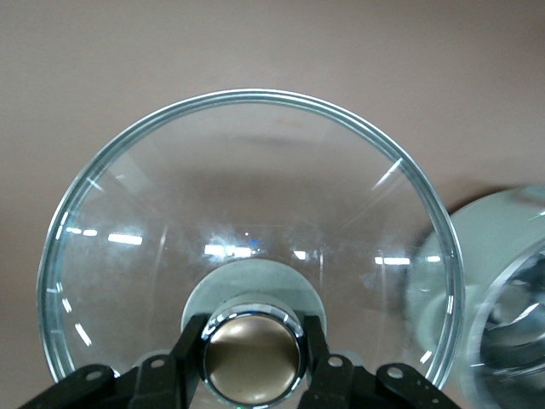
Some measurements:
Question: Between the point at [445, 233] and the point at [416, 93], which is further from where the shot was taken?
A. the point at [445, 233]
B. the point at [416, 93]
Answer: B

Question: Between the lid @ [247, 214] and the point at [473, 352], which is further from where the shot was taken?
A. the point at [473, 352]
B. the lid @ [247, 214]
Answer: B

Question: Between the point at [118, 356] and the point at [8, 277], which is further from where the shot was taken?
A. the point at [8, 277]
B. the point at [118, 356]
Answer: A

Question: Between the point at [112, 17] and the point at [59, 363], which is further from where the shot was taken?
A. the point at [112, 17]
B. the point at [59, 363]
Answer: A

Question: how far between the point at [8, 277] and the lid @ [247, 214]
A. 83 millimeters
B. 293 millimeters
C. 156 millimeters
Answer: B

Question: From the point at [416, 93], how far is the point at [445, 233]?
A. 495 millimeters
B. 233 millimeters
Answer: B

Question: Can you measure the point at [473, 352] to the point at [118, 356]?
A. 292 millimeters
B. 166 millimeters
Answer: A

